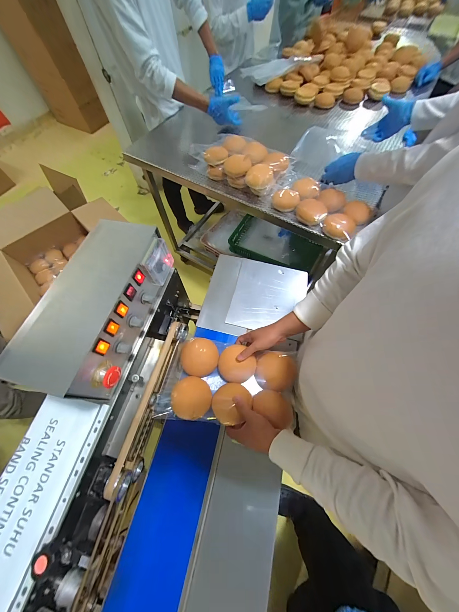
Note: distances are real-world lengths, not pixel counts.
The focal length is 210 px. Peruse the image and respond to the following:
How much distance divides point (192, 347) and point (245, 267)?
317mm

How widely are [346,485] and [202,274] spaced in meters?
1.51

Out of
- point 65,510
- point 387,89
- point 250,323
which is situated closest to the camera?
point 65,510

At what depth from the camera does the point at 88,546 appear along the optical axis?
0.38m

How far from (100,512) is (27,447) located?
18.2 centimetres

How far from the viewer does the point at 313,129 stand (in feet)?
2.70

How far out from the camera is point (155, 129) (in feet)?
3.43

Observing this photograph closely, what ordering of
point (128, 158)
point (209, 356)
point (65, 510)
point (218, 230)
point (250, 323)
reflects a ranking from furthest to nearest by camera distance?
point (218, 230)
point (128, 158)
point (250, 323)
point (209, 356)
point (65, 510)

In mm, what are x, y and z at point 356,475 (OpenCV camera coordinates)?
(196, 261, 326)

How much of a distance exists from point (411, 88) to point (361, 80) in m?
0.23

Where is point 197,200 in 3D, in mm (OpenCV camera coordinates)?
(-268, -871, 1748)

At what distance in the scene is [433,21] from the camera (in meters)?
1.28

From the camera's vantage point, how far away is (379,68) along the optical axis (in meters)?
1.07

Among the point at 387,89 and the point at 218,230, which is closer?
the point at 387,89

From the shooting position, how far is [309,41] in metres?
1.14

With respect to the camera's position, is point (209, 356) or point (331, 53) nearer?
point (209, 356)

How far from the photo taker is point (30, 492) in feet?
1.19

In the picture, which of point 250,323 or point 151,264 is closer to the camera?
point 151,264

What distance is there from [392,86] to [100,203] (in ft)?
5.34

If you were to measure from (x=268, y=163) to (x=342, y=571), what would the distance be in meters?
1.74

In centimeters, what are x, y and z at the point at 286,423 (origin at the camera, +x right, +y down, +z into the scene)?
(13.9, 28.3, 50.9)

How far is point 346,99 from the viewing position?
3.361 feet

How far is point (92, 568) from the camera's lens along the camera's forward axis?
38.0 centimetres
